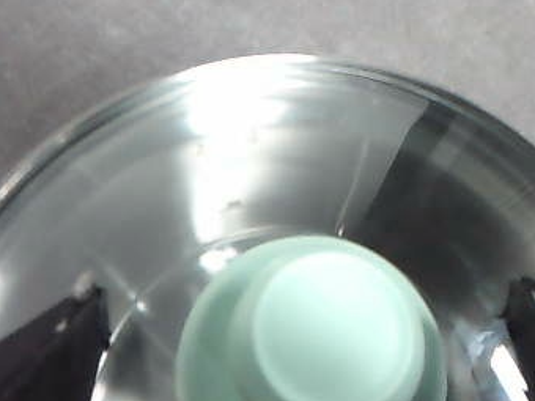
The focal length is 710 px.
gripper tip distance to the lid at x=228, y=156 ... 7.2 cm
